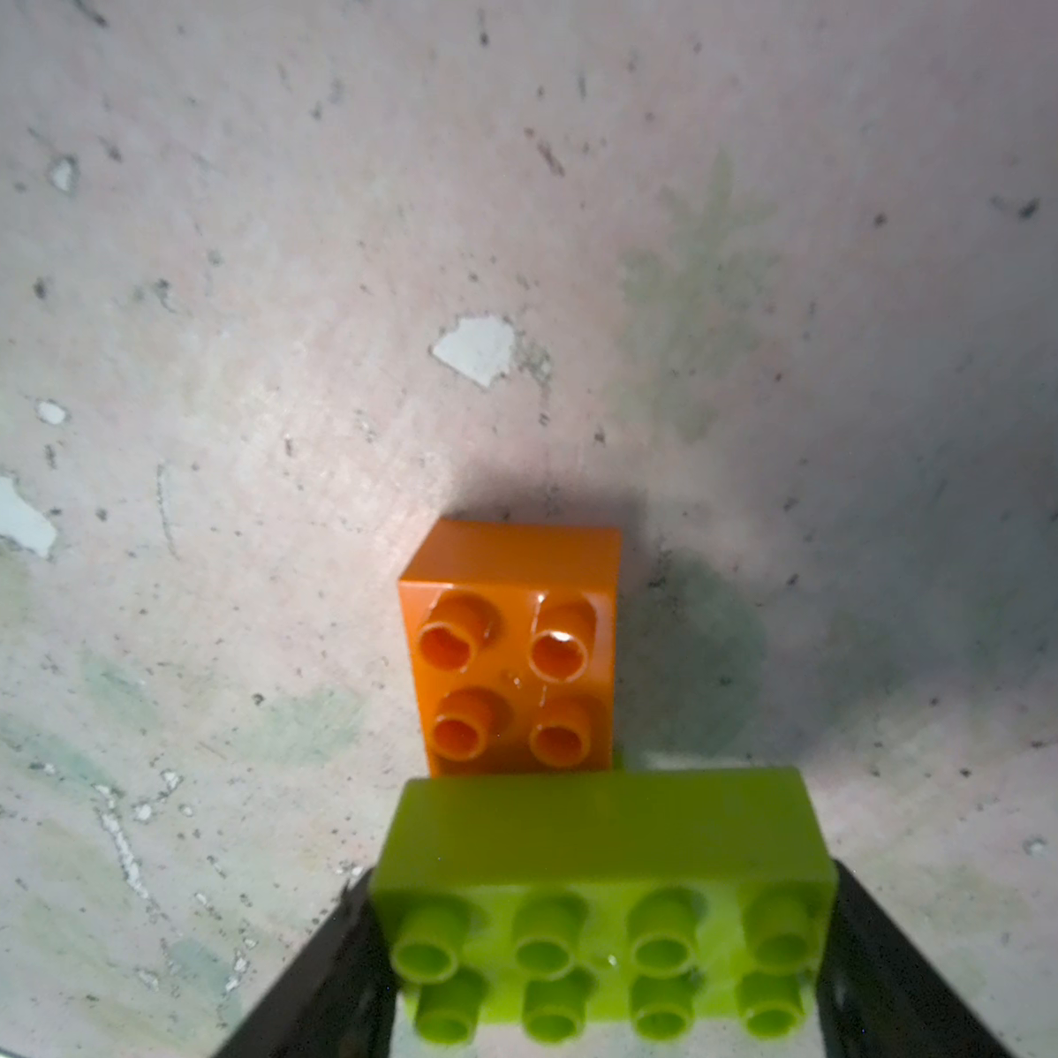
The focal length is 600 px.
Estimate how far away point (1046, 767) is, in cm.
11.8
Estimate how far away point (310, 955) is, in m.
0.07
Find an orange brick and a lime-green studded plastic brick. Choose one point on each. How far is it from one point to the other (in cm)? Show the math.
Orange brick: pixel (506, 593), depth ≈ 8.4 cm
Lime-green studded plastic brick: pixel (600, 895), depth ≈ 7.7 cm
Difference in the image plane ≈ 3.8 cm
Depth difference = 8.4 - 7.7 = 0.7 cm
Total distance = √(difference in the image plane² + depth difference²) = √(3.8² + 0.7²) = 3.9 cm
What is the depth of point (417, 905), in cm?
7.7
